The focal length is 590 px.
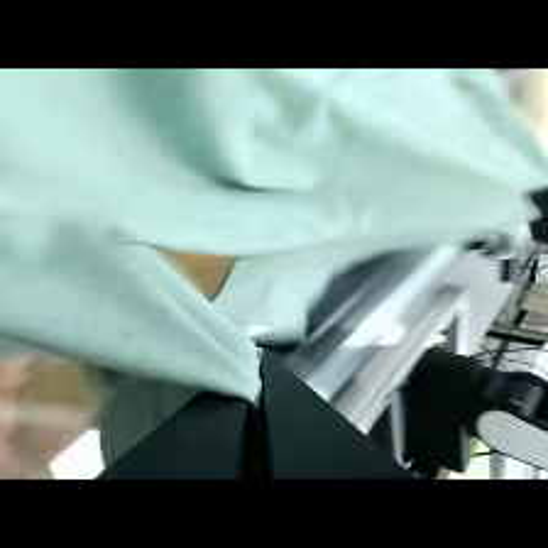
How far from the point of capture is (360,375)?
643 millimetres

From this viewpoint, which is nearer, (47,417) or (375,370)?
(47,417)

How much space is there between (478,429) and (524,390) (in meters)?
0.066

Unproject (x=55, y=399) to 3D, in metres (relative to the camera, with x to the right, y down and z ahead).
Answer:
(-0.111, 0.064, 0.324)

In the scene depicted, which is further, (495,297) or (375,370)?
(495,297)

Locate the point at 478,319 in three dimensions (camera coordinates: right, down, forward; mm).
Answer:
(371, 59, 978)

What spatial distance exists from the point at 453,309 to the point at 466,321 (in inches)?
3.32

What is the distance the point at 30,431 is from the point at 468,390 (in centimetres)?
48.7

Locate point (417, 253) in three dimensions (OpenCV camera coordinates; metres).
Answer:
(0.192, -0.036, 0.700)

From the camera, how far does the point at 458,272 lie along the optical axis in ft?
2.745

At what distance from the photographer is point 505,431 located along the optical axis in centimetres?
62.7

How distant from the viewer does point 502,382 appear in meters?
0.652

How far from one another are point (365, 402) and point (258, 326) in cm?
21.5

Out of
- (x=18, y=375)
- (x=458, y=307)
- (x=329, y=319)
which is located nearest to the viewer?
(x=18, y=375)

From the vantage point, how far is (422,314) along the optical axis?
75.4 centimetres

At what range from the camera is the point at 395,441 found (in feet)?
2.301

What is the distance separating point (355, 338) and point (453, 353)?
0.563 ft

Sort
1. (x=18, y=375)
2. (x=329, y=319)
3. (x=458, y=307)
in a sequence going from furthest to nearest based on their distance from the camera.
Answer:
(x=458, y=307)
(x=329, y=319)
(x=18, y=375)

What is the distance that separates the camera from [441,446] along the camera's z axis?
688 millimetres

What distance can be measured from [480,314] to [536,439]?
40.3cm

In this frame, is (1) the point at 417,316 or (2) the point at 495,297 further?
(2) the point at 495,297

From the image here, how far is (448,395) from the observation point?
66.1 cm

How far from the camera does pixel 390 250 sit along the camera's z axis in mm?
652
